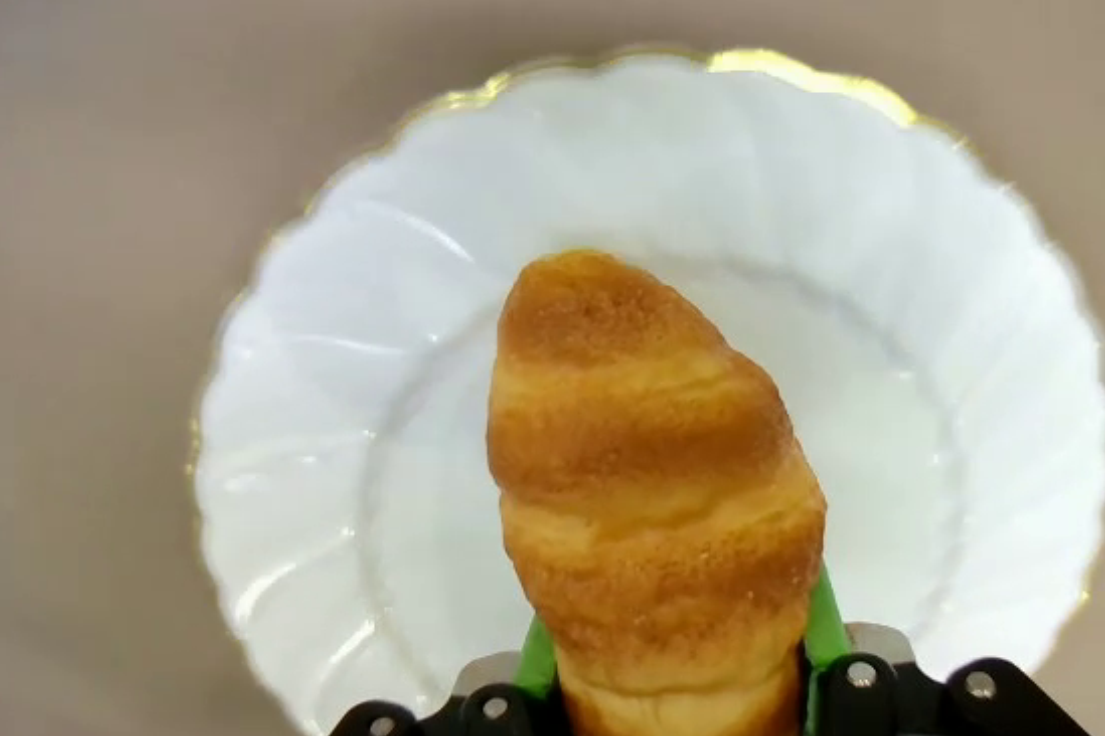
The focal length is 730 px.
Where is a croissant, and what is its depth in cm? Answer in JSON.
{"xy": [663, 507], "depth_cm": 10.8}
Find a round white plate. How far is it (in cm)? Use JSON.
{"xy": [896, 286], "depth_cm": 12.7}
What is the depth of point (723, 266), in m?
0.126
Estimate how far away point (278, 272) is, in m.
0.120
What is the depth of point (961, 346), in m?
0.132
